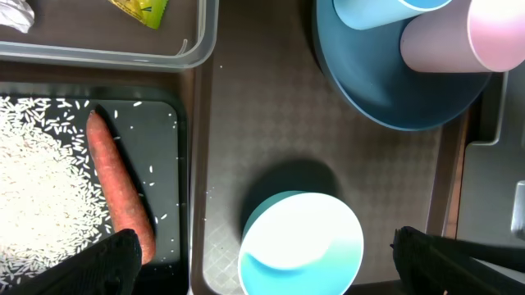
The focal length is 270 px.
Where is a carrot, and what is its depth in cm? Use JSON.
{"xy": [126, 209], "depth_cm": 21.7}
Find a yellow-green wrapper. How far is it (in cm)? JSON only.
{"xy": [148, 17], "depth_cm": 21.4}
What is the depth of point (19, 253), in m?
0.220
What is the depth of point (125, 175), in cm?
22.1
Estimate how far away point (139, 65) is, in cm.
21.9
